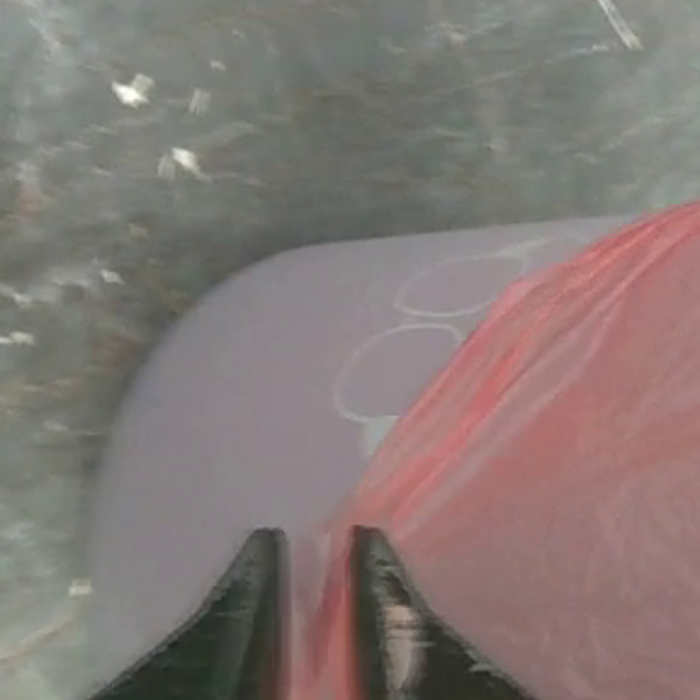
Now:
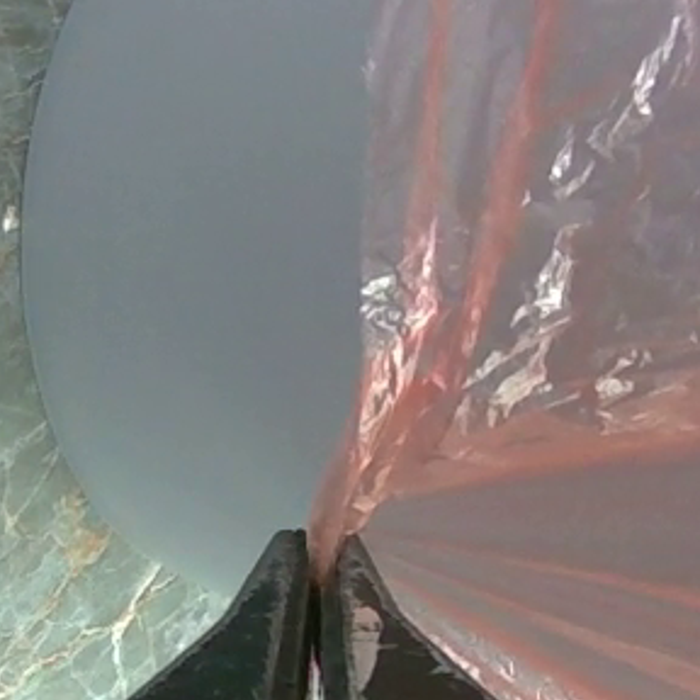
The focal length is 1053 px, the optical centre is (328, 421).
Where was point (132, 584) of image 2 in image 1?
out of view
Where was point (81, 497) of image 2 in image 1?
out of view
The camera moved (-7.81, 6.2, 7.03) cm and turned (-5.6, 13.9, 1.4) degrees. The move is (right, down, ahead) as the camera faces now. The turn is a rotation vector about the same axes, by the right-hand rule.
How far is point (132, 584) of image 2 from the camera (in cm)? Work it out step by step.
In image 1: out of view, so can't triangulate
Depth: about 26.0 cm
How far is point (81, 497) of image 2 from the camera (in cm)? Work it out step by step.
In image 1: out of view, so can't triangulate
Depth: about 23.9 cm
